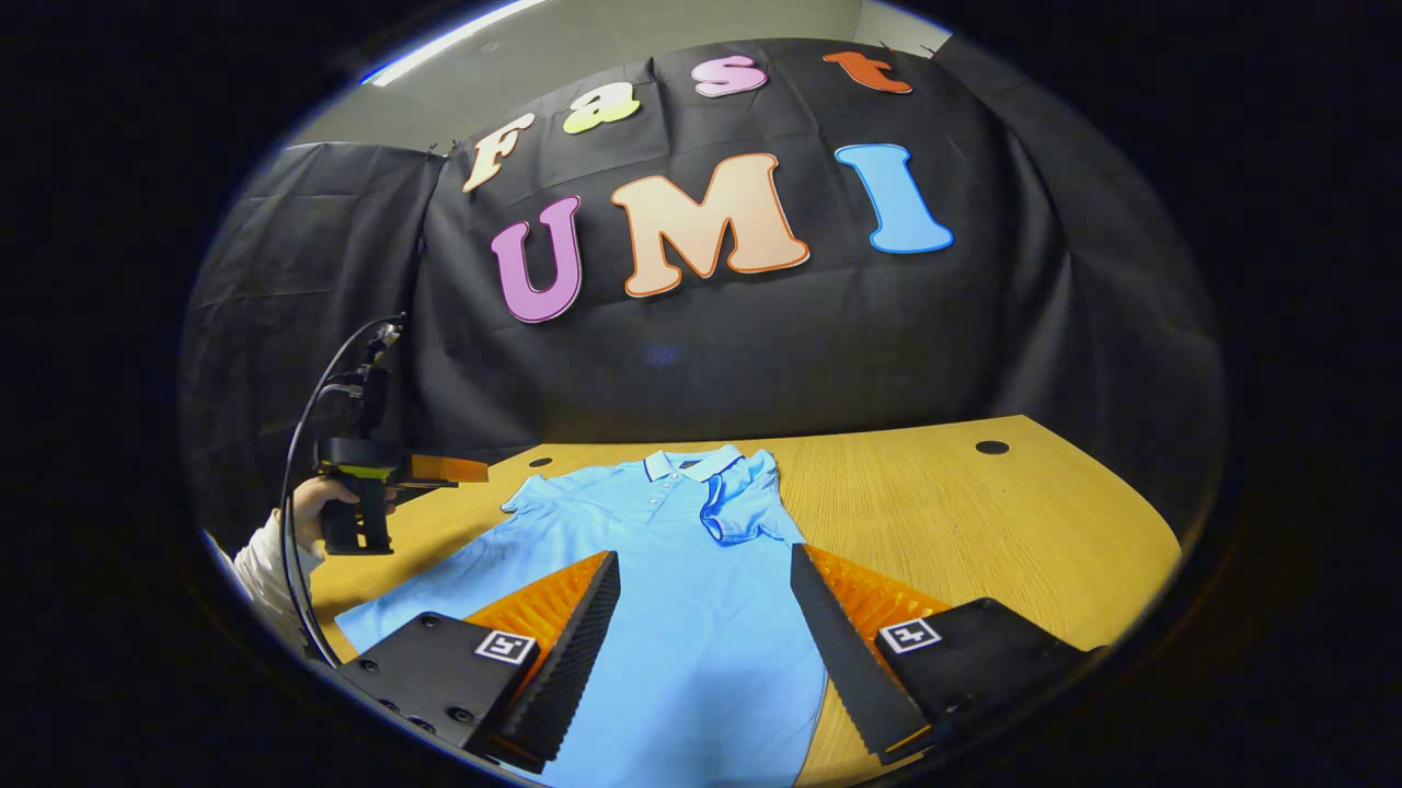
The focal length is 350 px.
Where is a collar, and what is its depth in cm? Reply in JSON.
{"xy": [713, 461], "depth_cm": 56.1}
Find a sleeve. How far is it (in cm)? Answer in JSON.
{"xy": [742, 512], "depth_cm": 37.3}
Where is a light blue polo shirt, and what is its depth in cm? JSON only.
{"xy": [703, 636], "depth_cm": 21.5}
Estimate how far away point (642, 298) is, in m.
0.655
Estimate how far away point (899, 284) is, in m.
0.526
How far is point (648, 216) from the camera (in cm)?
60.6
